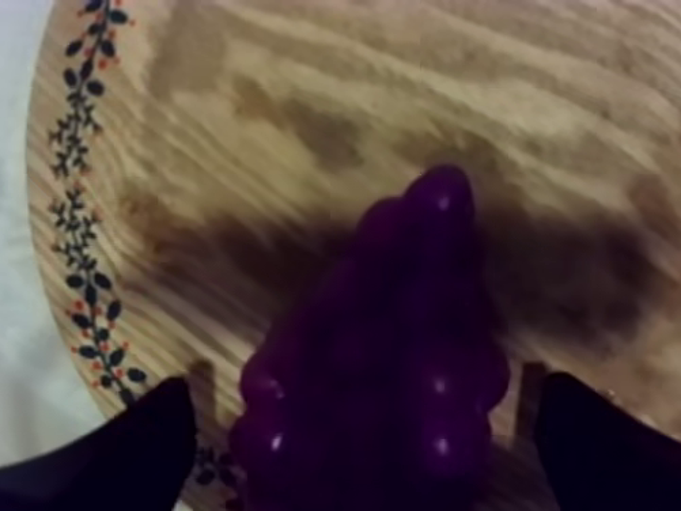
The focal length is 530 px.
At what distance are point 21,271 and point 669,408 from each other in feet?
0.844

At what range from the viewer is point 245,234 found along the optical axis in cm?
16.7

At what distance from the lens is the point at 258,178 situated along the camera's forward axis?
0.163m

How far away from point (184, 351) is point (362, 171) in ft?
0.286

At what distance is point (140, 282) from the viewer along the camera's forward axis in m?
0.176

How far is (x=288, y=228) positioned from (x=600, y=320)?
0.333ft

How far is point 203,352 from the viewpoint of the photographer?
0.576ft

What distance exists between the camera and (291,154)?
16.0 cm

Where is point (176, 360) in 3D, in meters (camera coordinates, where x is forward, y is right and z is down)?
(0.178, -0.058, 0.037)

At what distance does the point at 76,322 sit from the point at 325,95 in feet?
0.412

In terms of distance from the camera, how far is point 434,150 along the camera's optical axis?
15.1 cm

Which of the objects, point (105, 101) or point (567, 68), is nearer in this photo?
point (567, 68)

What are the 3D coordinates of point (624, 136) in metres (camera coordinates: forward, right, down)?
(0.137, 0.084, -0.036)

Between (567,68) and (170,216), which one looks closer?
(567,68)

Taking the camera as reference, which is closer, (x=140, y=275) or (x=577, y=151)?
(x=577, y=151)

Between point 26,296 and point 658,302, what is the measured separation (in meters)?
0.242

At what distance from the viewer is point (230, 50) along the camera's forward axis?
158 millimetres

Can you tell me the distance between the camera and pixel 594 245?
0.475 feet

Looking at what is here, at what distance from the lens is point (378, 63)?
5.91 inches

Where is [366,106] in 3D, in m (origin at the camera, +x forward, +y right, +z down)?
(0.153, 0.008, -0.045)

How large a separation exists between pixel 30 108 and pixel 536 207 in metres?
0.187
